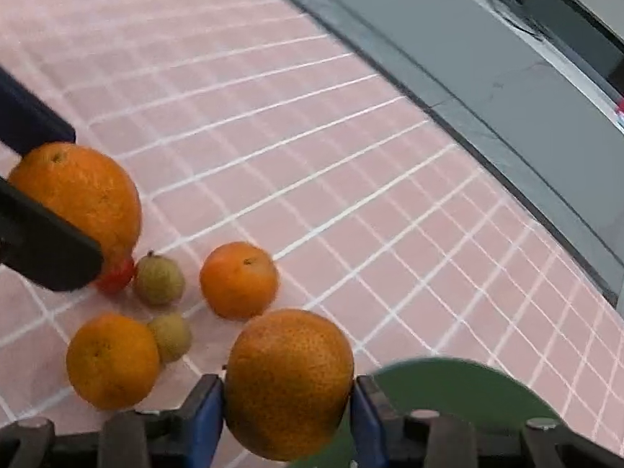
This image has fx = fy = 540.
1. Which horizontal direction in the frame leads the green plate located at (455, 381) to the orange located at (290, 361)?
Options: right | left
left
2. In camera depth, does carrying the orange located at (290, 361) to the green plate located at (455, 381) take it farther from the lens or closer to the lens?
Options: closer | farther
farther
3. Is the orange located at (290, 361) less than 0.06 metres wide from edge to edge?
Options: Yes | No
Yes
